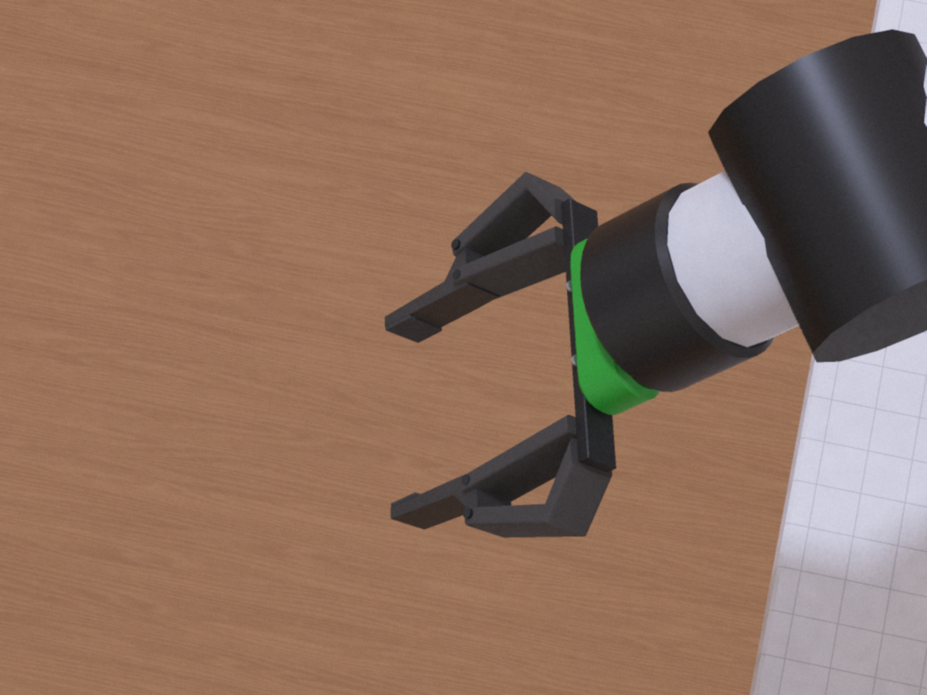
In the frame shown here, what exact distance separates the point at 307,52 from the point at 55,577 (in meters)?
0.485

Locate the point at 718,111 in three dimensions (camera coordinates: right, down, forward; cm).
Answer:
(21.2, -19.6, 209.4)

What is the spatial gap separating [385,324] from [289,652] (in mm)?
891

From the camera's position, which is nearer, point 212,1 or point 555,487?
point 555,487

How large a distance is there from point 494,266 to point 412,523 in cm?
11.6

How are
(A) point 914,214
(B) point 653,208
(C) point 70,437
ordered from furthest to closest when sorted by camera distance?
(C) point 70,437 > (B) point 653,208 > (A) point 914,214

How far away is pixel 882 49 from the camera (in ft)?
3.023

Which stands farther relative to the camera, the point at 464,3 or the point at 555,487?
the point at 464,3

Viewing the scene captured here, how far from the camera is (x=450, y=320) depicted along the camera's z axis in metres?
1.118

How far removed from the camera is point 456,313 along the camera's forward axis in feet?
3.646

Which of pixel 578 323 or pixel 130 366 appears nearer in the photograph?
pixel 578 323

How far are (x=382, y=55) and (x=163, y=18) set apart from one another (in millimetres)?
188

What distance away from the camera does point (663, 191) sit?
6.806 feet

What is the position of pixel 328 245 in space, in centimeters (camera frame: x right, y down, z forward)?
(-11.0, -8.4, 206.3)

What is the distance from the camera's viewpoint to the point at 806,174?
911 millimetres

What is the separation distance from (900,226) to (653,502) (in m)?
1.117

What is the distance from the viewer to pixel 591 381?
3.305 ft

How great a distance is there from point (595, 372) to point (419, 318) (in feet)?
0.435

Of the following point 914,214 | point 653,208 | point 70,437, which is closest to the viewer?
point 914,214

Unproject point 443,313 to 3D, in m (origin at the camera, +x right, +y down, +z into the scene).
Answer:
(-0.009, -0.015, 1.112)

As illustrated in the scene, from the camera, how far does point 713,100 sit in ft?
6.878

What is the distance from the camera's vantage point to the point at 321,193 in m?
2.076

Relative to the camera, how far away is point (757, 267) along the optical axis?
0.943 m
